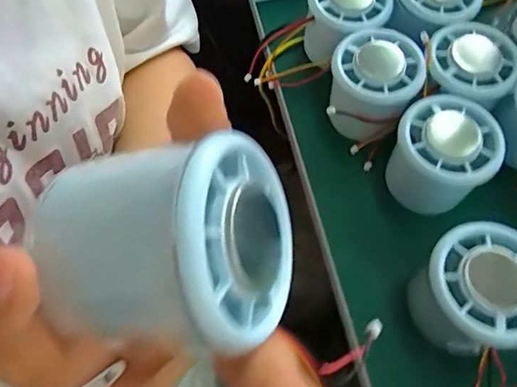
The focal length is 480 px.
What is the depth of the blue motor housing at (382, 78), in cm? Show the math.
Edges: (365, 29), (365, 140)
Physical span ≈ 7.3 cm
Span in the image = 140 - 29 = 111 px
Depth = focal length · physical span / span in the image = 480 · 7.3 / 111 = 31.6 cm
